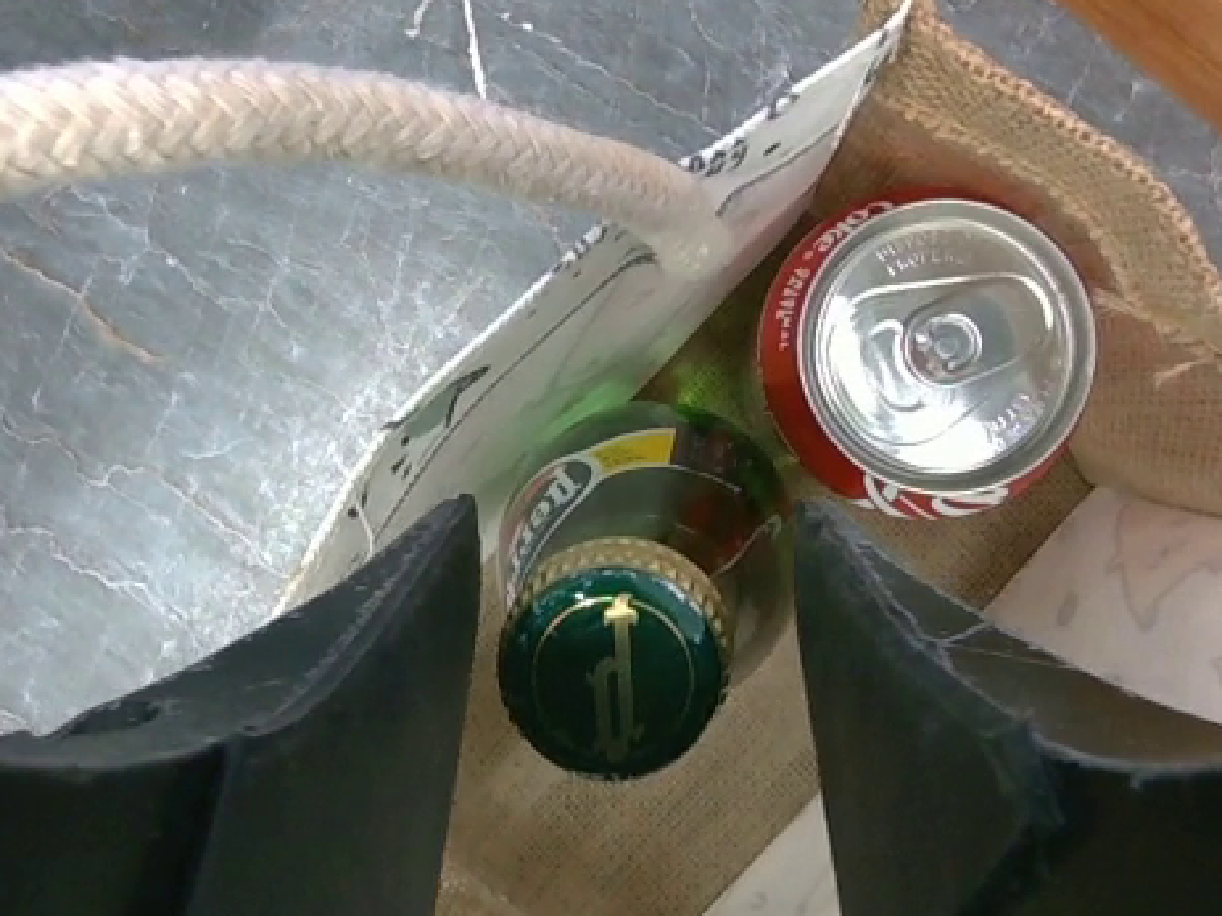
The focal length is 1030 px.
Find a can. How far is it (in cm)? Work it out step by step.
Location: (925, 333)
Edges: (758, 359), (1093, 359)
Size in the image = 1093 − 758 = 335 px
Real size ≈ 6.0 cm
Depth = focal length × real size / size in the image = 1030 × 6.0 / 335 = 18.4 cm
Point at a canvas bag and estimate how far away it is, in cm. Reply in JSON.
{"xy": [574, 883], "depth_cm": 29.7}
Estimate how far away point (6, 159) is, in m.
0.078
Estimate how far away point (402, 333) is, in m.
0.306
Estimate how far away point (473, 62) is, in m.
0.306
